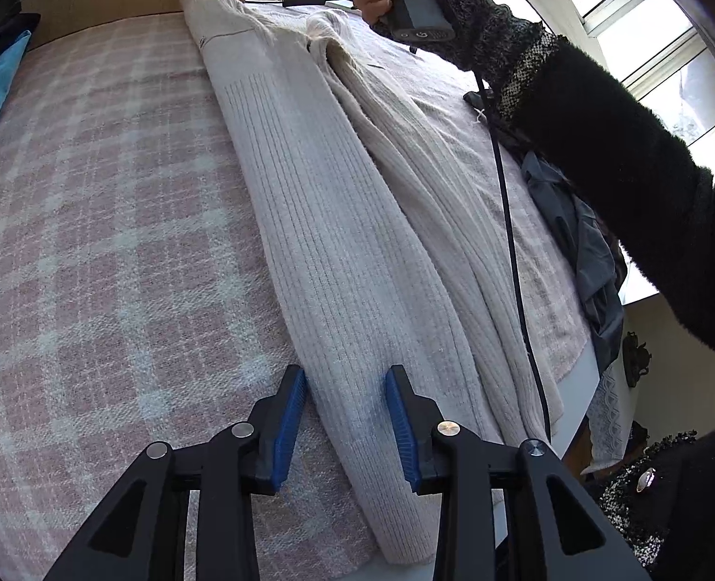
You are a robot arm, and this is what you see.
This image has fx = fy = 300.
Q: From the camera's point of view, which is nearer: the spot at (450, 214) or the cream ribbed sweater @ (332, 239)?
A: The cream ribbed sweater @ (332, 239).
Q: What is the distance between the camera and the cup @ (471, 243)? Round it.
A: No cup visible.
